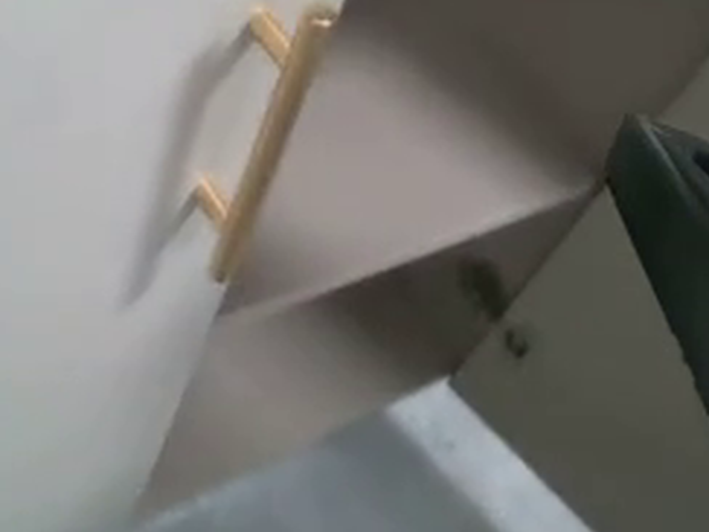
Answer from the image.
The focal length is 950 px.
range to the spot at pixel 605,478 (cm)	85.7
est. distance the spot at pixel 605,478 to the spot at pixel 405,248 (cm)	33.4
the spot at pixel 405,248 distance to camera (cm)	64.4
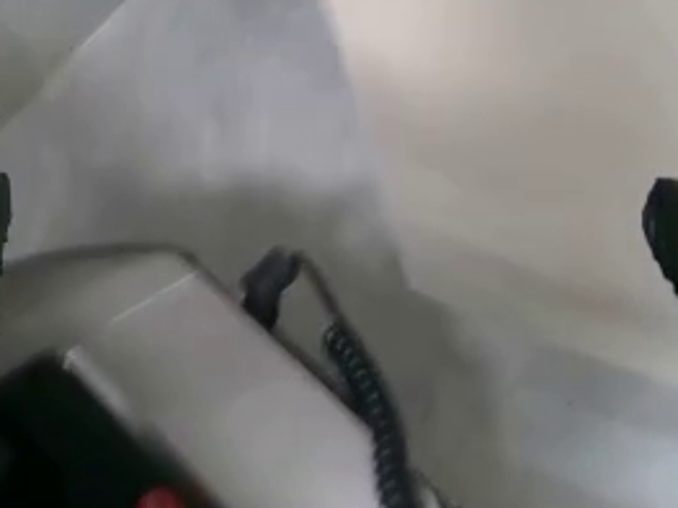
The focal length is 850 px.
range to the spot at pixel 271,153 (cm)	80.4
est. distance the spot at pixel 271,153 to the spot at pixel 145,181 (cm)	13.8
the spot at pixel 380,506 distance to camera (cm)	59.7
